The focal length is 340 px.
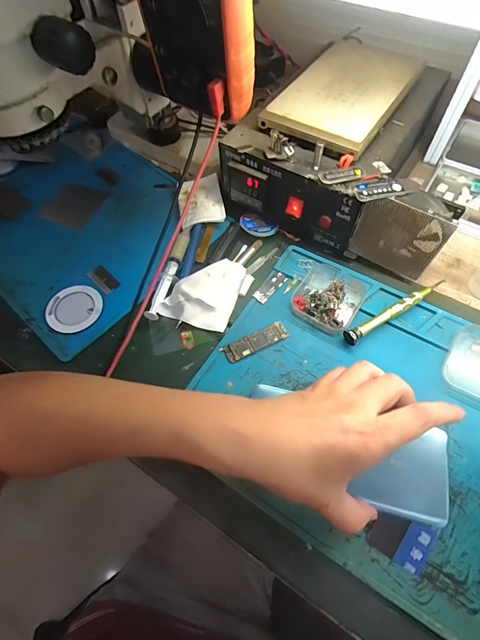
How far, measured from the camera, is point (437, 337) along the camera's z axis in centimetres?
33.5

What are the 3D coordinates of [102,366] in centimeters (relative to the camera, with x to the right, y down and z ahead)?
(-13.1, 4.5, 32.8)

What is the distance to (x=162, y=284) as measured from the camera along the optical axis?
36.0 cm

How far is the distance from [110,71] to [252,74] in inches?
6.00

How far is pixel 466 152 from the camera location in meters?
0.49

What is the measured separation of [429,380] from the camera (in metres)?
0.31

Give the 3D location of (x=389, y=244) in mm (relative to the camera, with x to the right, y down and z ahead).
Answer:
(153, -77, 352)

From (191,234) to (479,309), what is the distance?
1.047 ft

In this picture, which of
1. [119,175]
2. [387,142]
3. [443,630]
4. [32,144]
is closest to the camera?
[443,630]

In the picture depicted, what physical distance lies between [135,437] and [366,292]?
0.858 feet

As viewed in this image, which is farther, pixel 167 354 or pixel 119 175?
pixel 119 175

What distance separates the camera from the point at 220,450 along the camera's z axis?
8.37 inches

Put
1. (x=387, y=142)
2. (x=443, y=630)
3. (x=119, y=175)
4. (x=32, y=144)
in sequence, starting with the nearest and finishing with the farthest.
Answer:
1. (x=443, y=630)
2. (x=32, y=144)
3. (x=387, y=142)
4. (x=119, y=175)

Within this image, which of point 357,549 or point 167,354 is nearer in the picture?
point 357,549

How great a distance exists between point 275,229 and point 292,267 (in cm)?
5.2

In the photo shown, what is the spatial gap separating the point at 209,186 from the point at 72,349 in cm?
24.5

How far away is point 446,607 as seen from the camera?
235 millimetres

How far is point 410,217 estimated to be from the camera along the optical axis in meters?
0.31

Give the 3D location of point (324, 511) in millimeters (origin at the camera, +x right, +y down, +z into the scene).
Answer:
(57, 128, 230)

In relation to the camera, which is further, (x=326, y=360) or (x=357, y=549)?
(x=326, y=360)

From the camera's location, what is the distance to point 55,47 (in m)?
0.24

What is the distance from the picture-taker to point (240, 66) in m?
0.26

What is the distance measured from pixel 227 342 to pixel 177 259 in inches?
4.50
